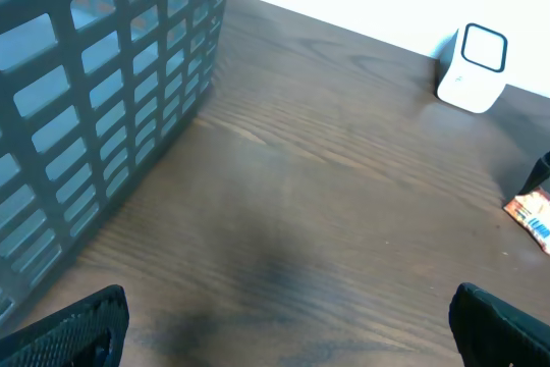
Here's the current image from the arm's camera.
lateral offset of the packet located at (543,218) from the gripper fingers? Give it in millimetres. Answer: 289 to the right
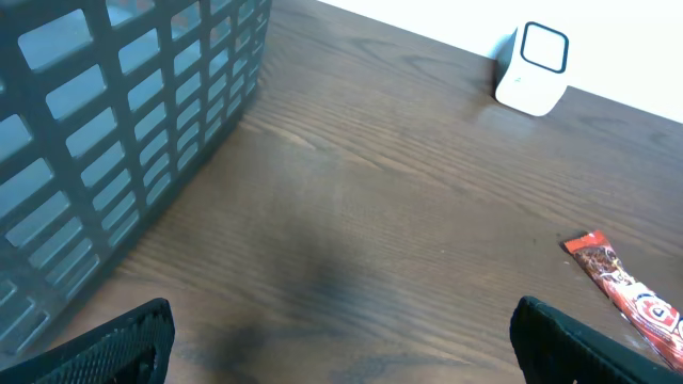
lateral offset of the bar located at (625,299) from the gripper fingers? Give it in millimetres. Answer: 282 to the right
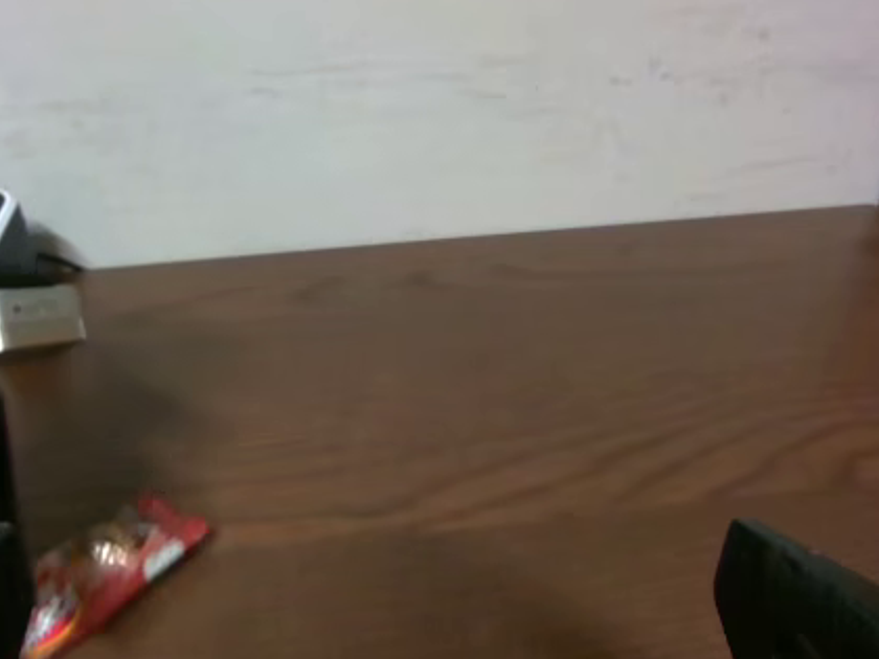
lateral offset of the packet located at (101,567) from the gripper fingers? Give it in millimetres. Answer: 114 to the left
